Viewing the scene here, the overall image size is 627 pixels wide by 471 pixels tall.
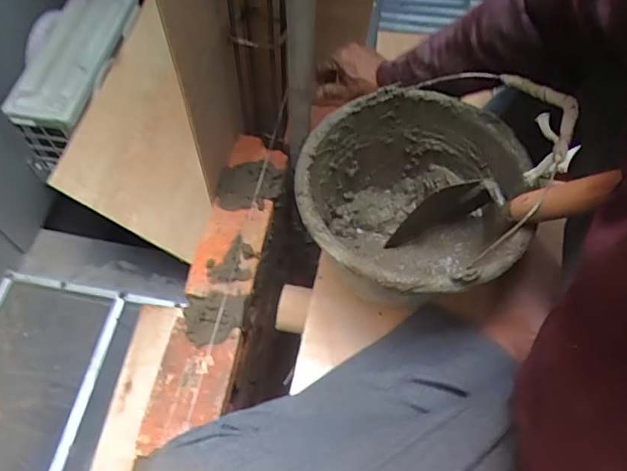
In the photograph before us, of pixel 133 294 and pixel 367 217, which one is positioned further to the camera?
pixel 133 294

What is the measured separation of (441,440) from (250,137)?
0.595 m

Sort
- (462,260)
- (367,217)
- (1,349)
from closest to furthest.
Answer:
(462,260), (367,217), (1,349)

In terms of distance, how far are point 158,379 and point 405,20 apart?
224.1cm

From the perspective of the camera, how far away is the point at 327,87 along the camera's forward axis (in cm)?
76.5

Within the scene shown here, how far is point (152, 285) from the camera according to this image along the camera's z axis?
1994 mm

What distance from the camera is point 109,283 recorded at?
1.928m

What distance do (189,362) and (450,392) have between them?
0.362 meters

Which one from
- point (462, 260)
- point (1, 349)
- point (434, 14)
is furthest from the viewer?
point (434, 14)

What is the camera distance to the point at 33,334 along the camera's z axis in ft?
5.897

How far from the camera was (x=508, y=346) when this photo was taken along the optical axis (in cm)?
54.7

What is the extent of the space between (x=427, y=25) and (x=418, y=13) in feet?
0.512

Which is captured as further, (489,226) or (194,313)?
(194,313)

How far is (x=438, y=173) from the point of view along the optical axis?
0.630m

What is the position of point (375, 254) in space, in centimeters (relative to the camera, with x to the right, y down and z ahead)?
(7.7, 2.4, 60.9)

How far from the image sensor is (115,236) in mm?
2053

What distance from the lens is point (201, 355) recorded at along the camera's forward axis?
68.7cm

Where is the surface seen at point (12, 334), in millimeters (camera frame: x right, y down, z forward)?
(-1098, 362, 1788)

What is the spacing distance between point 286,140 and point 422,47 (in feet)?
1.100

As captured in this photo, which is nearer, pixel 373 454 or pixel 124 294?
pixel 373 454

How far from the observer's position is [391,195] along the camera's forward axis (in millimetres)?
671

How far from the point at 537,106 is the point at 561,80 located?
134mm

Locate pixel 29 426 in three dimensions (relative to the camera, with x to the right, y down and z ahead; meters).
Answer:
(-0.992, 0.664, 1.709)
